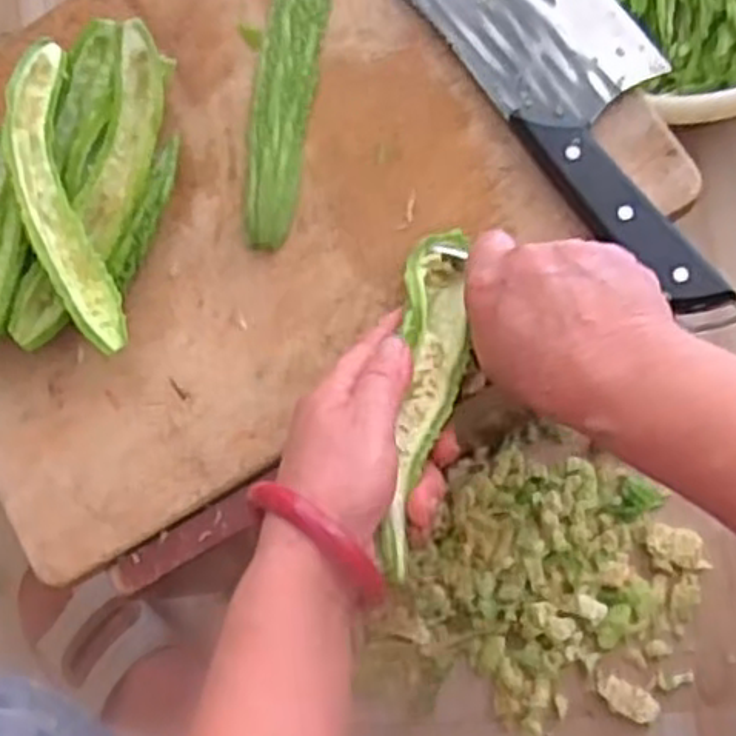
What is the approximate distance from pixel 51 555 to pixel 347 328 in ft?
0.644

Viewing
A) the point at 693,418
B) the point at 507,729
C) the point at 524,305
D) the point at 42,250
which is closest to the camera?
the point at 693,418

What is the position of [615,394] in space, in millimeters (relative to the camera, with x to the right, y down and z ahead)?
(95, 11, 377)

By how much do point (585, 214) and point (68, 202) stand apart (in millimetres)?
261

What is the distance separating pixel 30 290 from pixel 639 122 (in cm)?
32.2

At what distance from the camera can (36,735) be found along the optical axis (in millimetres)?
374

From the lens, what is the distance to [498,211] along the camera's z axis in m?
0.498

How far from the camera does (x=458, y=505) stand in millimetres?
688

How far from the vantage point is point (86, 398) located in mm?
513

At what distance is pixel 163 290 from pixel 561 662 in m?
0.381

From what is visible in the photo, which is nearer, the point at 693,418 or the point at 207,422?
the point at 693,418

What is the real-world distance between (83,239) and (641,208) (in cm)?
27.5

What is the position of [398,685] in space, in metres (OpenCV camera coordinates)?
(0.022, 0.228, 0.684)

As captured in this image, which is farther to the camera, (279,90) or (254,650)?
(279,90)

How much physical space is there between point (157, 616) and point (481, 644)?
9.03 inches

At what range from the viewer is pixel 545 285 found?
1.365 ft

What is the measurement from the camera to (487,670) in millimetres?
675

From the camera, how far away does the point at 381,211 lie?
509 millimetres

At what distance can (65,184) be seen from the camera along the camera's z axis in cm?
49.8

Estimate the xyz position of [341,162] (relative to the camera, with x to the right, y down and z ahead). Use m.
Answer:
(-0.015, -0.108, 0.516)

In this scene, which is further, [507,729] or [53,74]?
[507,729]

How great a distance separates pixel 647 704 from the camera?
26.01 inches

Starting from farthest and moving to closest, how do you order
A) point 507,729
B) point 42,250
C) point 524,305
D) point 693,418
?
point 507,729, point 42,250, point 524,305, point 693,418
